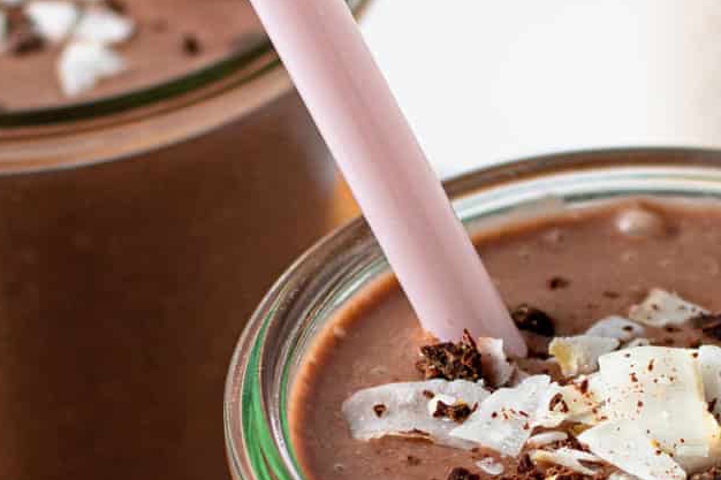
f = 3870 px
The white coconut flake located at <410, 409> is at a depth of 388mm.
